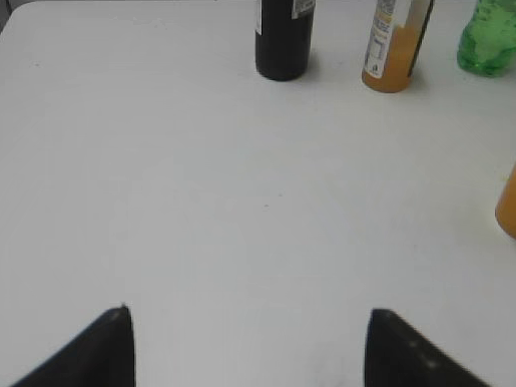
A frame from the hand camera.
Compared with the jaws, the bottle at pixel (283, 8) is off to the right.
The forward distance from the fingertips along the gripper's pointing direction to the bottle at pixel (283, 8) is 16.0 inches.
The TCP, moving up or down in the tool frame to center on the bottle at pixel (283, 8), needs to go 3.4 inches up.
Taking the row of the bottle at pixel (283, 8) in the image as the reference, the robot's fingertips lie below it.
